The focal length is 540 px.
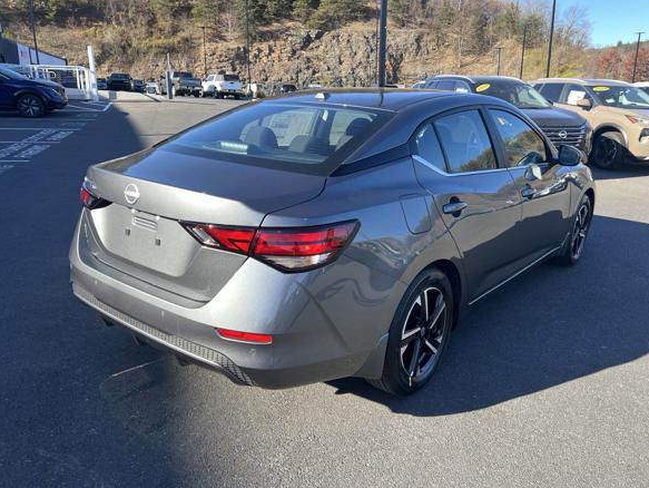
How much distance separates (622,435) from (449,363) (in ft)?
3.29

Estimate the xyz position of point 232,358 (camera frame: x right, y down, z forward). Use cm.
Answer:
(-39, 48, 227)

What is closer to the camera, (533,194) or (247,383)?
(247,383)

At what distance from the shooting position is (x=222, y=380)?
309cm

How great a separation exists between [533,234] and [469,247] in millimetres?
1135

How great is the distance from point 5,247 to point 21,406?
2.90 m

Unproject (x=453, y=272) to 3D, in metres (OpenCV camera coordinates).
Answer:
(0.75, 0.16, 3.11)

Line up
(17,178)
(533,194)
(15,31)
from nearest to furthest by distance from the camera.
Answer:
(533,194) < (17,178) < (15,31)

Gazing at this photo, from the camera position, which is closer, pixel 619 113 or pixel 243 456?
pixel 243 456

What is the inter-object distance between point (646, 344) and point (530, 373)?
3.49ft

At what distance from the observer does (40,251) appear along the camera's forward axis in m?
5.10

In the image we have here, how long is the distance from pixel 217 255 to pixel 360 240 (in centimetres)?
61

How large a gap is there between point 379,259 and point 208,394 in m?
1.26

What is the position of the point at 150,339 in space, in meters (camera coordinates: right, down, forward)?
(-0.81, 0.44, 2.54)

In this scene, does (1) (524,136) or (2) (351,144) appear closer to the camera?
(2) (351,144)

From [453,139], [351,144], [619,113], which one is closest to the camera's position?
[351,144]

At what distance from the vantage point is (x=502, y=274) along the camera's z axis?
12.2ft

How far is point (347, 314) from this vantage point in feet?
7.78

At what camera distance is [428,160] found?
301 cm

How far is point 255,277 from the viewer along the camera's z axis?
2.18 meters

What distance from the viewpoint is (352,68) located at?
73674 mm

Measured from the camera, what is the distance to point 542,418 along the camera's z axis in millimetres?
2817

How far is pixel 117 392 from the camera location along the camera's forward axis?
9.58ft
